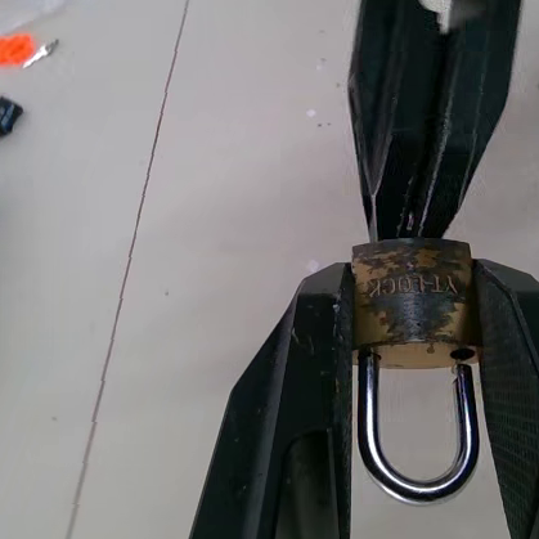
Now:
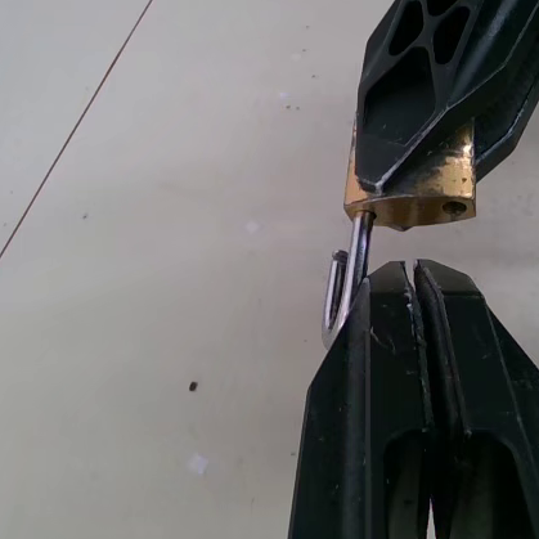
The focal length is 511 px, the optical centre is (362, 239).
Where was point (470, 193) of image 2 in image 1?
moved
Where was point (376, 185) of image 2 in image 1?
moved
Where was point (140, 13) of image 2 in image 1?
[170, 72]
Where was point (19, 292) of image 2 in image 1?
[132, 370]
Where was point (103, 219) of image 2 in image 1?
[183, 285]
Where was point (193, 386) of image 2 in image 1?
hidden
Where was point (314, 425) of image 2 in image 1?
on the gripper
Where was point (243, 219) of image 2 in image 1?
[302, 254]
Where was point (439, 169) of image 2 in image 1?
moved
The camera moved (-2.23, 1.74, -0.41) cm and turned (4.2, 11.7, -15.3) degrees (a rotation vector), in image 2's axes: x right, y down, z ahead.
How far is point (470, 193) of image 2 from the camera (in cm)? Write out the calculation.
Match in image 1: it moved, so can't triangulate
Depth ~ 9.1 cm
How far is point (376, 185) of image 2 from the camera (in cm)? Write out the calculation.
Match in image 1: it moved, so can't triangulate
Depth ~ 9.2 cm
